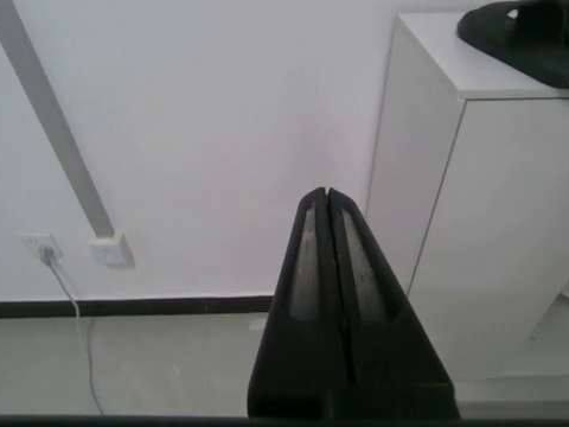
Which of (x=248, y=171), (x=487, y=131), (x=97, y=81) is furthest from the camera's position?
(x=248, y=171)

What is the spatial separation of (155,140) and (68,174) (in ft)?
0.690

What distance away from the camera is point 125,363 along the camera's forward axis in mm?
1117

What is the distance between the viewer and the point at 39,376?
43.25 inches

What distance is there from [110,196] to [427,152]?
71.5 centimetres

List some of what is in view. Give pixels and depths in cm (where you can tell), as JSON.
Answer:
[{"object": "hanging cable", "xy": [76, 308]}, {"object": "cabinet", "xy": [510, 214], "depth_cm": 54.1}]

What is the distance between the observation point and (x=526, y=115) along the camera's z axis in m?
0.437

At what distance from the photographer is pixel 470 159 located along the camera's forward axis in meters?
0.474

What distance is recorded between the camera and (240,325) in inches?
46.93

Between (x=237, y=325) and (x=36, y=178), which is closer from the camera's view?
(x=36, y=178)

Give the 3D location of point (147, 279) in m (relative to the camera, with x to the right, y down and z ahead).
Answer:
(-0.391, 0.189, 1.120)

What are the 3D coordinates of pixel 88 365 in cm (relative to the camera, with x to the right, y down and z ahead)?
(-56.1, 43.7, 111.5)

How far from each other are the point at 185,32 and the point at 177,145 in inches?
9.10

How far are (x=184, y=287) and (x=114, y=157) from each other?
0.459 m

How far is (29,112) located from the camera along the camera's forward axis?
77.2cm

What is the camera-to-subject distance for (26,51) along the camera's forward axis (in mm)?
697

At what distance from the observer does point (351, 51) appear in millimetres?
705

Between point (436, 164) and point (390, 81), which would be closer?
point (436, 164)
